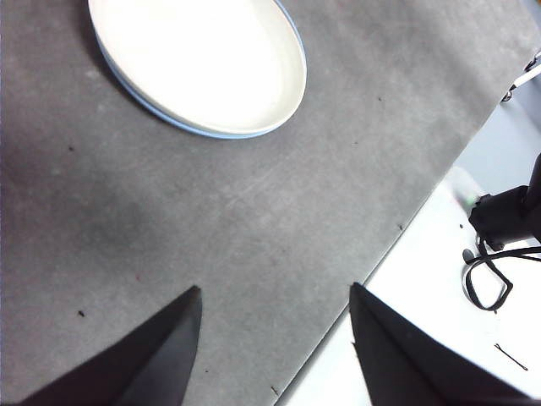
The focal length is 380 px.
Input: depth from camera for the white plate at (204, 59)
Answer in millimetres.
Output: 369 millimetres
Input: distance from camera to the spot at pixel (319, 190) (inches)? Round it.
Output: 15 inches
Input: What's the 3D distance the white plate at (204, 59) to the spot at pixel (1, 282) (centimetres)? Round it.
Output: 25 centimetres
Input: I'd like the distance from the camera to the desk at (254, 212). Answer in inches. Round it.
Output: 14 inches
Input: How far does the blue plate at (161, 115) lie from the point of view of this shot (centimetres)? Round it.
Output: 32 centimetres
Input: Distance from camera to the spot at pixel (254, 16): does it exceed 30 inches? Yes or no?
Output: no
